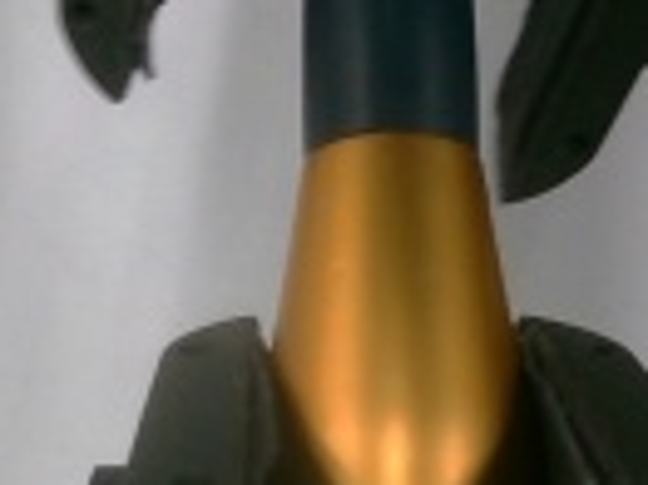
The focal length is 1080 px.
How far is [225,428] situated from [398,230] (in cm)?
2.0

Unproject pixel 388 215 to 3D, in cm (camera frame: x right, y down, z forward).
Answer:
(0.5, -0.2, 8.1)

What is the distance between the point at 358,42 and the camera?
0.288ft

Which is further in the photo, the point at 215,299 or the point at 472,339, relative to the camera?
the point at 215,299

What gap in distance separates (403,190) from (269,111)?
12.9 cm

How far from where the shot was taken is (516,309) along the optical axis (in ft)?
0.671

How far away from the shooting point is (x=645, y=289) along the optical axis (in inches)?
8.36

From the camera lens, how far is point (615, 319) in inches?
8.20

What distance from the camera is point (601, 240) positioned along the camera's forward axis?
21.4 cm

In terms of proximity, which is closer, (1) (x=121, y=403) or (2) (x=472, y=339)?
(2) (x=472, y=339)

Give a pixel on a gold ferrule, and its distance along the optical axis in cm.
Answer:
(388, 244), 8.0 cm

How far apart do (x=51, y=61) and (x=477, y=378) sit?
0.474ft

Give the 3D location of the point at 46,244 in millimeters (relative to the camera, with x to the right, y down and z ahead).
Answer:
(-49, 1, 188)

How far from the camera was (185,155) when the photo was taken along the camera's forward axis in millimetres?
201

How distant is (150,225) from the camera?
0.194m

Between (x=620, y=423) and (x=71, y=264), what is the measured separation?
0.132 meters

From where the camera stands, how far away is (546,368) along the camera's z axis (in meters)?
0.082
